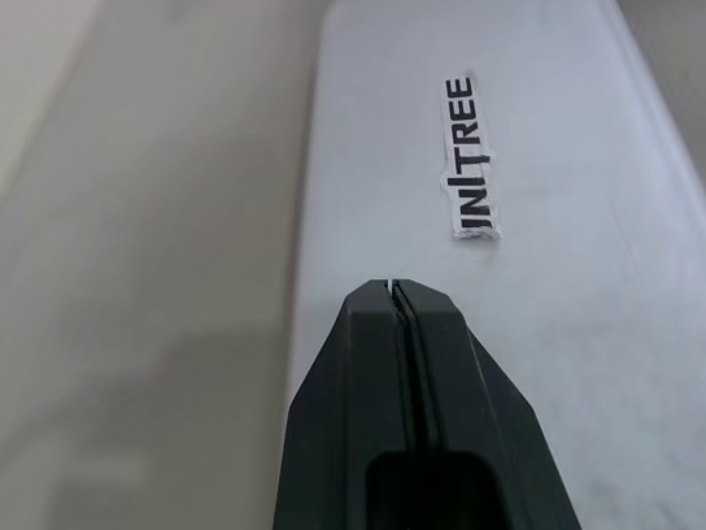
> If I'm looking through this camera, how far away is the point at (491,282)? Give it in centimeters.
Around 10.6 cm.
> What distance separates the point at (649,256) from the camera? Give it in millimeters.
Around 100 mm.
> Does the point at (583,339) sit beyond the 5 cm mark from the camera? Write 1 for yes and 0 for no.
1
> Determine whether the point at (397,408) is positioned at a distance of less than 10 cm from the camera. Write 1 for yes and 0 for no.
1
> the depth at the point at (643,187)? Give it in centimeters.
Around 10.8 cm.
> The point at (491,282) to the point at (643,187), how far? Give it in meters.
Around 0.039 m.
